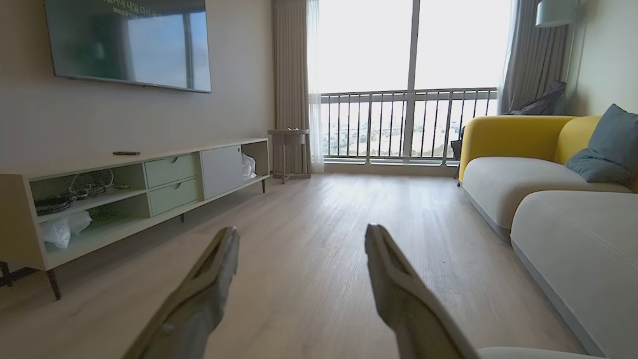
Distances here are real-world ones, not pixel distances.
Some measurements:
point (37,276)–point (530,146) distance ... 2.95 m.
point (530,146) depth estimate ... 2.26 m.
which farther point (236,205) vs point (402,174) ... Point (402,174).
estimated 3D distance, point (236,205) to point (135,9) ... 1.38 m.
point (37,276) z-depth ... 1.29 m.
